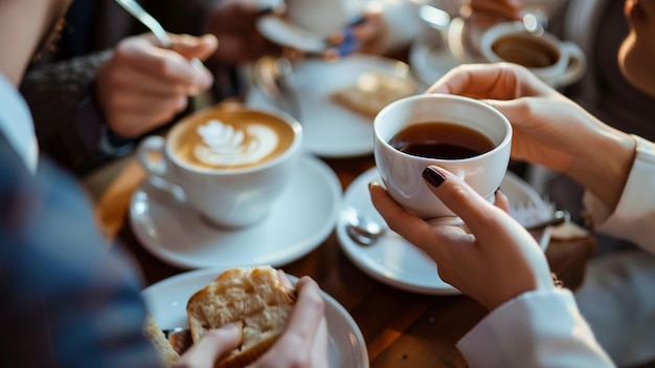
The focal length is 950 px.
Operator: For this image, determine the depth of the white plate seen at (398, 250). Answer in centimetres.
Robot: 71.1 cm
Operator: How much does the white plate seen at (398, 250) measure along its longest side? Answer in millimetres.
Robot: 150 mm
